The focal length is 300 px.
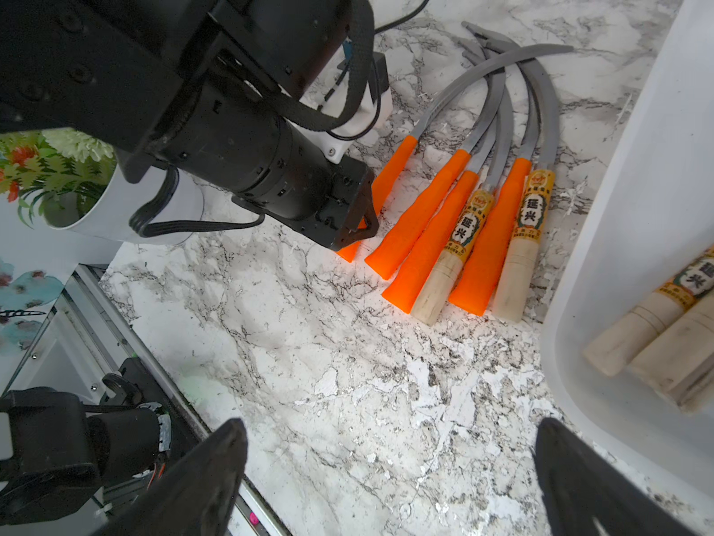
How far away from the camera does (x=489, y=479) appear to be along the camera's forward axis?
9.16 inches

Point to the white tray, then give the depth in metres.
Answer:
(648, 185), 0.230 metres

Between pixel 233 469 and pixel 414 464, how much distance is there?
0.696 feet

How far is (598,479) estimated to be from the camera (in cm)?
6.6

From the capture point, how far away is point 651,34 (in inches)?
10.04

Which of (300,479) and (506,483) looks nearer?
(506,483)

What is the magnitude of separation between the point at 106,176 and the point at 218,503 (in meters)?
0.364

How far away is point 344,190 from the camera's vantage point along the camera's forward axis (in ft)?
0.697

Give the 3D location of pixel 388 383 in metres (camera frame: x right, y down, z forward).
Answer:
(0.032, 0.101, 0.282)

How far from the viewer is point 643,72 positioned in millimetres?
250

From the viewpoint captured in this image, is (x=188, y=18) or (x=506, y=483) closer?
(x=188, y=18)

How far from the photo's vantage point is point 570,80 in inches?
10.87

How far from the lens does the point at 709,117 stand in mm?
221

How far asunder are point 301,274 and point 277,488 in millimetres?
201

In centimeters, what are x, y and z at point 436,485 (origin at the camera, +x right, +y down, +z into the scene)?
(6.7, 16.9, 24.7)

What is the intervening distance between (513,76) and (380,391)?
32.8 cm

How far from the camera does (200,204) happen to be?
1.413ft

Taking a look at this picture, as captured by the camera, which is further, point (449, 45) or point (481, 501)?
point (449, 45)
